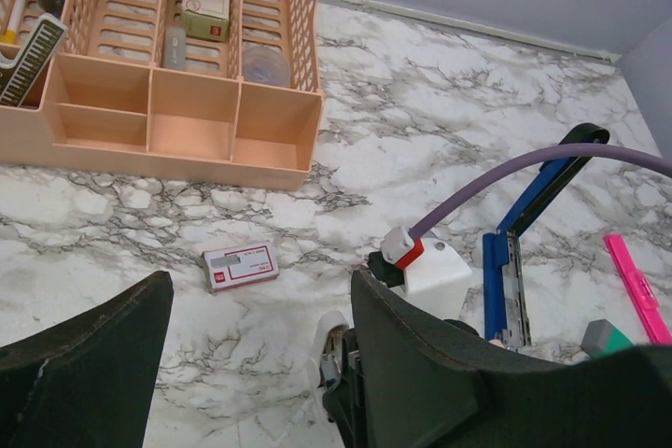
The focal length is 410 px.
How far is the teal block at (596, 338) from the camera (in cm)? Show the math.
Real size ≈ 4.4 cm
Endpoints: (581, 343), (619, 331)
Size in the image = sqrt((619 - 581)^2 + (343 - 331)^2) = 40 px
Depth = focal length * real size / size in the image = 410 * 4.4 / 40 = 45.1 cm
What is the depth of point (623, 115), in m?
0.682
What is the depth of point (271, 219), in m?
0.432
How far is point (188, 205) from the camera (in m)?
0.413
